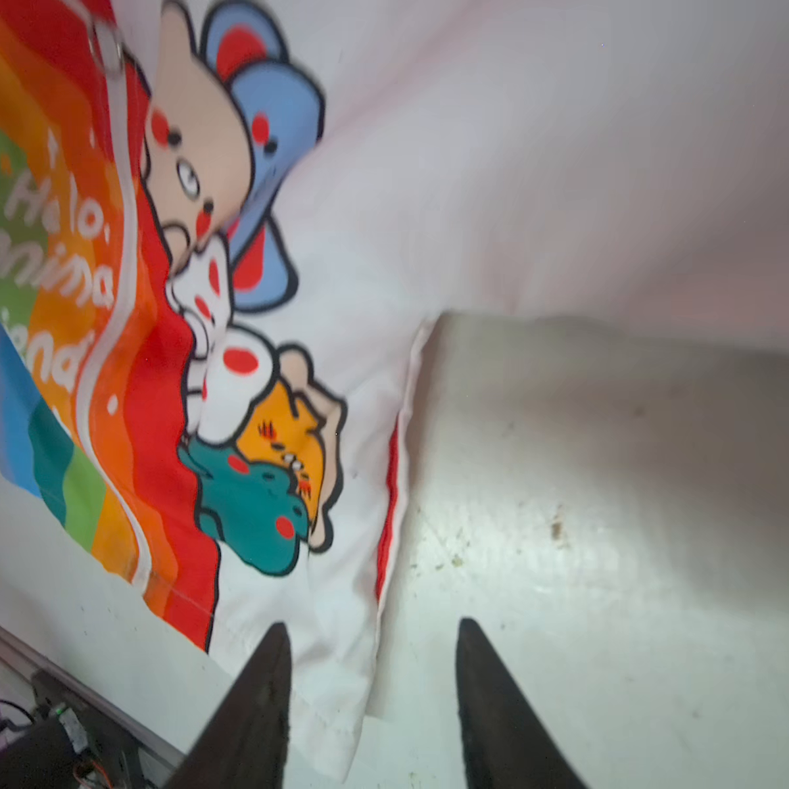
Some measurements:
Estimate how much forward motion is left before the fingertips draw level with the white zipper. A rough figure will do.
189 mm in the pointing direction.
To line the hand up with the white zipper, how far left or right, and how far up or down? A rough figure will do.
Go 131 mm left and 133 mm up.
